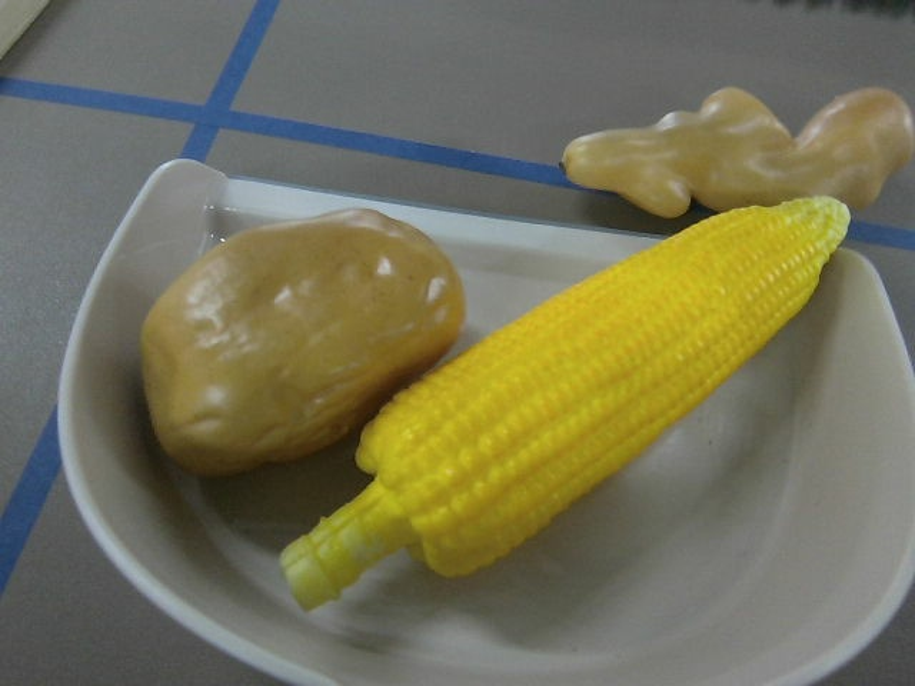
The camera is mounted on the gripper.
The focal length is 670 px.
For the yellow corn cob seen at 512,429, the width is 4.7 centimetres.
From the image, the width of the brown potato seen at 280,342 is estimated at 6.2 centimetres.
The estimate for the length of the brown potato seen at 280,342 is 8.7 centimetres.
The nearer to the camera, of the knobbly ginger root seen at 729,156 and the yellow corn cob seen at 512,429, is the yellow corn cob.
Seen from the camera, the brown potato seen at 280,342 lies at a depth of 16.6 centimetres.
